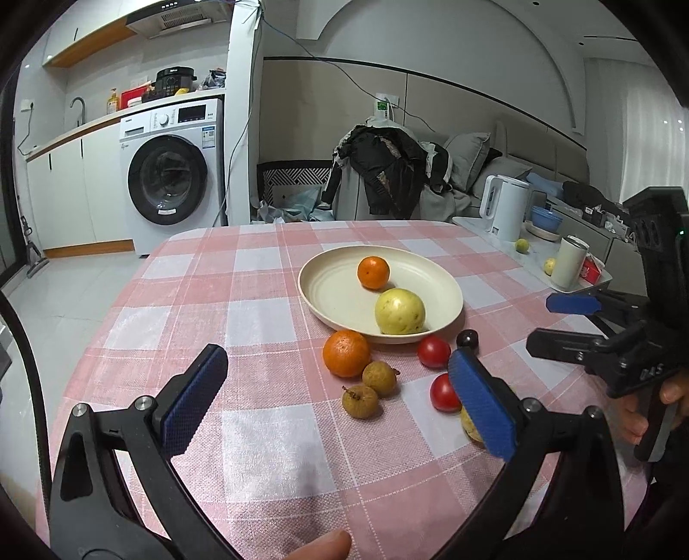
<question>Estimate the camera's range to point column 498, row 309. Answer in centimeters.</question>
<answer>31.6 centimeters</answer>
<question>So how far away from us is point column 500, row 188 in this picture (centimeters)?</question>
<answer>80.2 centimeters</answer>
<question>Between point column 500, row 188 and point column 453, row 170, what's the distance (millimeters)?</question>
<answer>640 millimeters</answer>
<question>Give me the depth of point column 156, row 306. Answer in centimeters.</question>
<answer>27.8 centimeters</answer>
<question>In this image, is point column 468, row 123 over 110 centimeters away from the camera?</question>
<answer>Yes</answer>
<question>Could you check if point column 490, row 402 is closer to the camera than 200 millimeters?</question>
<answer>Yes</answer>
